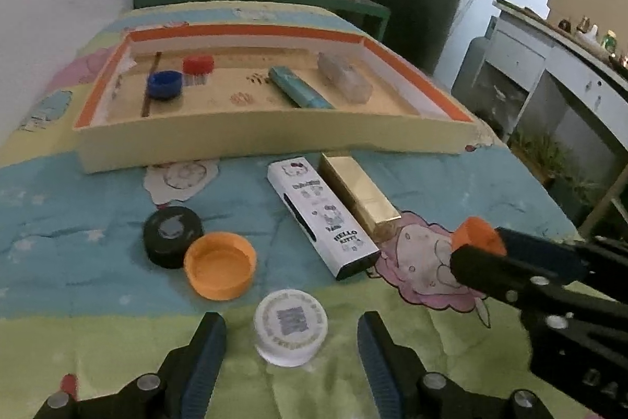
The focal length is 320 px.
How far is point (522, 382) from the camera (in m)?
0.123
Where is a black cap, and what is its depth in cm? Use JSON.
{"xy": [172, 229], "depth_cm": 14.0}
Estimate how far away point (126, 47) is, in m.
0.267
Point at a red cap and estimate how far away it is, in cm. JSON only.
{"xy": [199, 66], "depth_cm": 25.3}
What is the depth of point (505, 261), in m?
0.113
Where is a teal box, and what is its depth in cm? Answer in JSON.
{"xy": [301, 94], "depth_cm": 24.0}
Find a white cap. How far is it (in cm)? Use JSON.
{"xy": [292, 334], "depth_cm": 11.7}
